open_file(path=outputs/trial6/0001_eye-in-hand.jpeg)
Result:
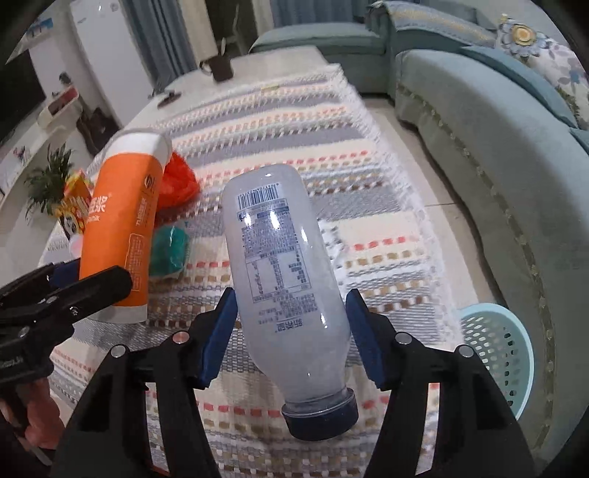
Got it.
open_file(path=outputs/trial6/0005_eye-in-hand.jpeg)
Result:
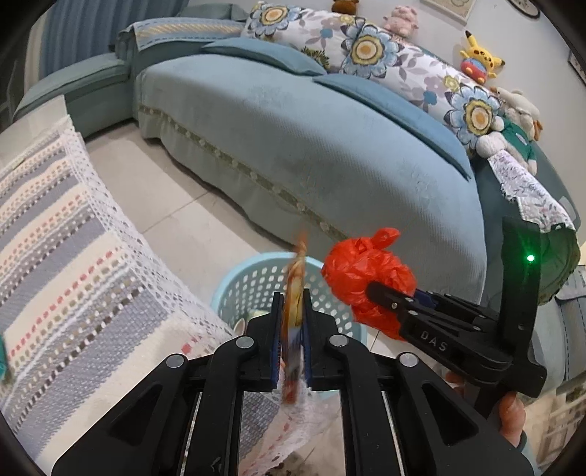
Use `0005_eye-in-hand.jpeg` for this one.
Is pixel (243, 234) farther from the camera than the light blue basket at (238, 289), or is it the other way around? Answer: Between pixel (243, 234) and the light blue basket at (238, 289), the one lying at greater depth is pixel (243, 234).
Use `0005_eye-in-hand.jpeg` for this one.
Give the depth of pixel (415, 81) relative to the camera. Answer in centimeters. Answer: Pixel (415, 81) is at a depth of 64.7 cm.
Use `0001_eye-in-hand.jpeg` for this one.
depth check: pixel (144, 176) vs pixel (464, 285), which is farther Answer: Ranking pixel (144, 176) and pixel (464, 285) by depth, the farther comes out as pixel (464, 285).
